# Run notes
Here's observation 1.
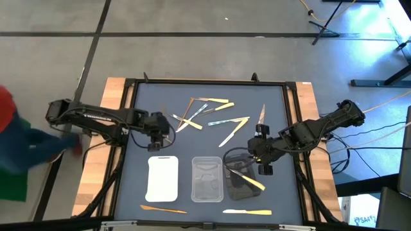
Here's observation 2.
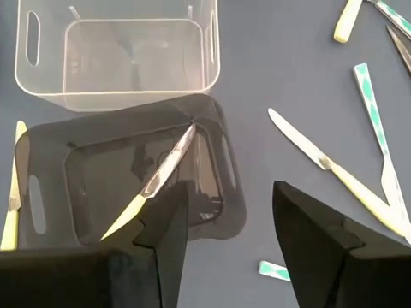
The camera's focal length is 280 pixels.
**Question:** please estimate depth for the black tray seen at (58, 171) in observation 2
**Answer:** 0.325 m.

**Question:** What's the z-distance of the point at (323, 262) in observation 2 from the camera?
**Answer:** 0.072 m.

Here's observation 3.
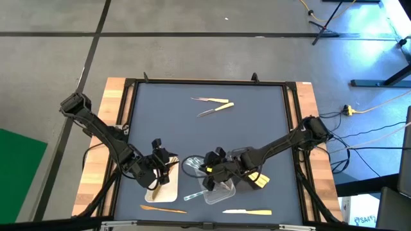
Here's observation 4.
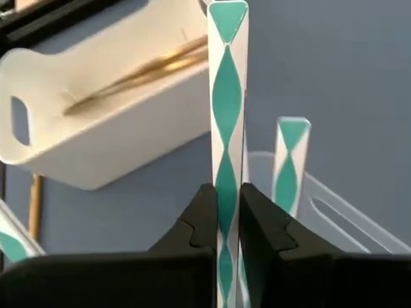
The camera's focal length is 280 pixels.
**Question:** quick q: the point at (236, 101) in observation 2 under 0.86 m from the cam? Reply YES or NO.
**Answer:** YES.

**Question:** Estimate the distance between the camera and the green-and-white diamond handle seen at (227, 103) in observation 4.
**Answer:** 0.093 m.

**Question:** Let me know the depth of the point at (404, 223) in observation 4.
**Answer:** 0.186 m.

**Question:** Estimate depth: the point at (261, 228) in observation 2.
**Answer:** 0.339 m.

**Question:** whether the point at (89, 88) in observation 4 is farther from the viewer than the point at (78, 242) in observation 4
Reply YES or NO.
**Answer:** YES.

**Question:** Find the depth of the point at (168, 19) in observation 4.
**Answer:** 0.292 m.

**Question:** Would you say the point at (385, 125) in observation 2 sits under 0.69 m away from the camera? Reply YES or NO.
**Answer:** YES.

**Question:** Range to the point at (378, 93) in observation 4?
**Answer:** 0.232 m.

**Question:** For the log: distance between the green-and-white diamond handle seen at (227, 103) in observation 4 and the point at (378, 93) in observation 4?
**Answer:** 0.198 m.

